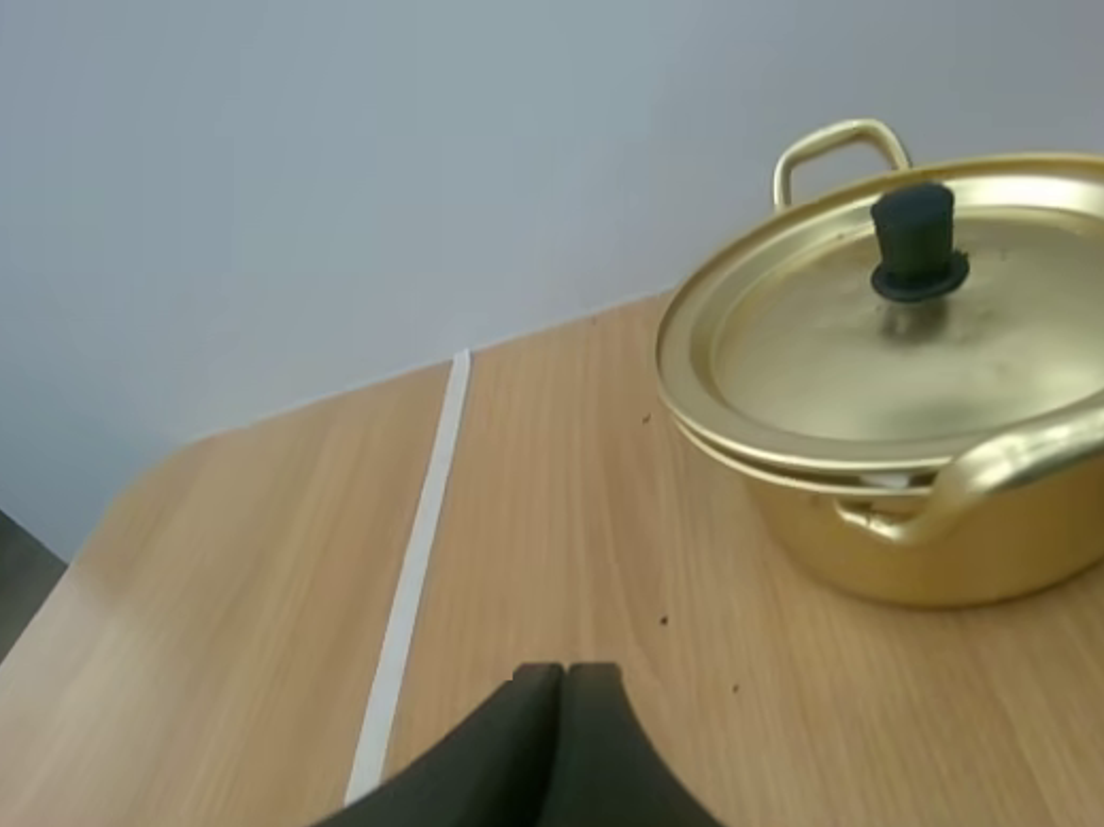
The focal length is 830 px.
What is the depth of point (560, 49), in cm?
38.2
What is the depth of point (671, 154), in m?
0.417
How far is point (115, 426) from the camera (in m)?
0.506
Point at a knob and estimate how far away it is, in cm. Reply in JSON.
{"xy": [920, 266], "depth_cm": 23.6}
